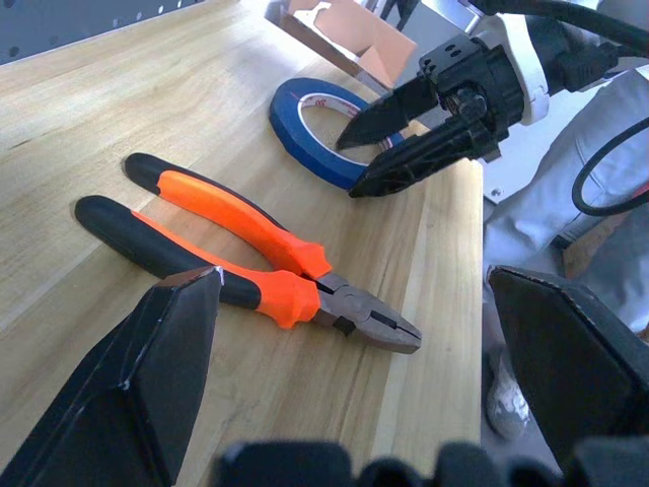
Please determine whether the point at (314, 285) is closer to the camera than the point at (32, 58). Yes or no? Yes
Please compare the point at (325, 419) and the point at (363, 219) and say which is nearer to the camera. The point at (325, 419)
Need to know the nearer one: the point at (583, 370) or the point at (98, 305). The point at (583, 370)
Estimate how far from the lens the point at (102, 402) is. 5.7 centimetres
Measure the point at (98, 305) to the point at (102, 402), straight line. 10.9 centimetres
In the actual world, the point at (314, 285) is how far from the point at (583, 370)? 12.4 centimetres
